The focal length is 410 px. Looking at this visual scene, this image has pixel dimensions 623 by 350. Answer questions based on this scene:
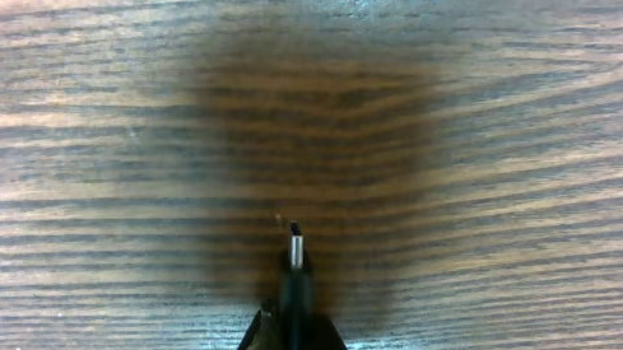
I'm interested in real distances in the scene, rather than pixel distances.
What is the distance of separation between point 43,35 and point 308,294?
7.6 centimetres

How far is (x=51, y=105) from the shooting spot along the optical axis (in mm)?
84

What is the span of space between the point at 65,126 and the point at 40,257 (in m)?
0.033

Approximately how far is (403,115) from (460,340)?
0.056 m

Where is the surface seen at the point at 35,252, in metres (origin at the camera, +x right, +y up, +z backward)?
(-0.064, -0.018, -0.094)

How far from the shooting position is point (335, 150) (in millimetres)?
86

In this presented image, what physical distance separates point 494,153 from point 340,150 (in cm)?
3.2

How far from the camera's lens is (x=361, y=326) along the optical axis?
3.83 inches

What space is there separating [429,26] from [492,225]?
0.044m

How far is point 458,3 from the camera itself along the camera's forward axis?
0.256 feet

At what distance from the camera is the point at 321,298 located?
3.76 inches

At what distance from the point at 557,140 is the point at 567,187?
0.011 meters

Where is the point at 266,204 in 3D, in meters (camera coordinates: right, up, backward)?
(-0.010, -0.006, -0.089)

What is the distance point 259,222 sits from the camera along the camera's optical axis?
0.297 ft

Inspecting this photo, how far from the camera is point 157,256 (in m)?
0.093

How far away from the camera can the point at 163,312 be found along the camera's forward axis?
3.83 inches

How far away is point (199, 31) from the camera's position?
0.080 meters

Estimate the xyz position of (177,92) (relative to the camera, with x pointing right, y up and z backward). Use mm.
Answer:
(-27, 17, -83)
